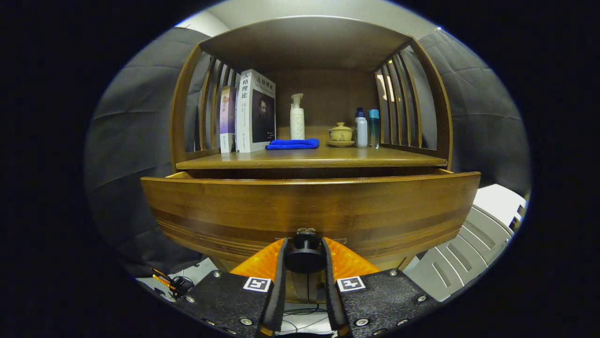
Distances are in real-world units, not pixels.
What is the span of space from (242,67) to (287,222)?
0.609 meters

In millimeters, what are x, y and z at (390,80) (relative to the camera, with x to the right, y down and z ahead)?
(277, -349, 341)

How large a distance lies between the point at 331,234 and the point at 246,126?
0.336m

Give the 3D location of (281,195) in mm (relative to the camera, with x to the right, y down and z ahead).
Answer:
(-21, 21, 137)

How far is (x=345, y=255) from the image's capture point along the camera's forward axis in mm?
99

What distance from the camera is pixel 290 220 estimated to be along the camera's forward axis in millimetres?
144

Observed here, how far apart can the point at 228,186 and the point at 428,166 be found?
1.032 ft

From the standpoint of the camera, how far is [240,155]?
0.988 ft

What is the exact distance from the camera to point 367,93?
483 mm

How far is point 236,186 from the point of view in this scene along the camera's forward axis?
0.138 meters

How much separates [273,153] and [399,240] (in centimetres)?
28.6

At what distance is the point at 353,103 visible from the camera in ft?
1.655

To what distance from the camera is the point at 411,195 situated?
5.12 inches

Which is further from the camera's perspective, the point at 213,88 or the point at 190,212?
the point at 213,88

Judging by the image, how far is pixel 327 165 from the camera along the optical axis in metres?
0.220

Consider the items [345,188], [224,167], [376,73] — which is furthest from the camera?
[376,73]

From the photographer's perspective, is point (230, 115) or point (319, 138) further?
point (319, 138)
